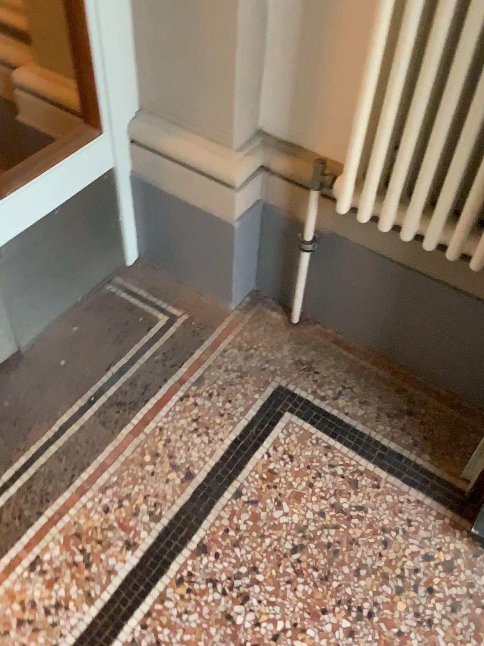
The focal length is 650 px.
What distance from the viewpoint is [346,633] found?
1.19 m

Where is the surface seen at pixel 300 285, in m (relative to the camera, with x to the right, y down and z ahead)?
(0.14, -0.09, 1.60)

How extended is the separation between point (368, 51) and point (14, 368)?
103 centimetres

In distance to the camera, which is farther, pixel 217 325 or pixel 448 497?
pixel 217 325

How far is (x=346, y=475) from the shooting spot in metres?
1.40

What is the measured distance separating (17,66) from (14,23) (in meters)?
0.11

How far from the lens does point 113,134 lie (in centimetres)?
144

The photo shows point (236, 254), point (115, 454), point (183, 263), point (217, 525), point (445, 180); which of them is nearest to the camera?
point (445, 180)

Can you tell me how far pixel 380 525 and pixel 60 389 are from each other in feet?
2.50

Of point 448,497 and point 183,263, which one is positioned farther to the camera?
point 183,263

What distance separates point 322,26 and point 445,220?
0.43 metres

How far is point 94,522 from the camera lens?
4.26 feet

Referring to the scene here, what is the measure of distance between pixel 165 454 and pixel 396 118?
0.82 meters

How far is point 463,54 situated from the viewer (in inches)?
38.6

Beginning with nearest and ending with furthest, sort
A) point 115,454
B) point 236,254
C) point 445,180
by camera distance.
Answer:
point 445,180 → point 115,454 → point 236,254

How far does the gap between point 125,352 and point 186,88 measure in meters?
0.63

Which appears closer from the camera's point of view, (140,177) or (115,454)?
(115,454)

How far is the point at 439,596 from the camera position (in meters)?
1.24

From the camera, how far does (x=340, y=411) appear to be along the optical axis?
1498 mm

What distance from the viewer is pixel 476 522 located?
4.25 feet

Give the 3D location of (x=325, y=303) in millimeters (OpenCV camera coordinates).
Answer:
(205, -48, 1615)

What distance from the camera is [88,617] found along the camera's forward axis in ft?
3.88

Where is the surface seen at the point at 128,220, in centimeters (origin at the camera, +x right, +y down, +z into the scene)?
(-29, -26, 165)
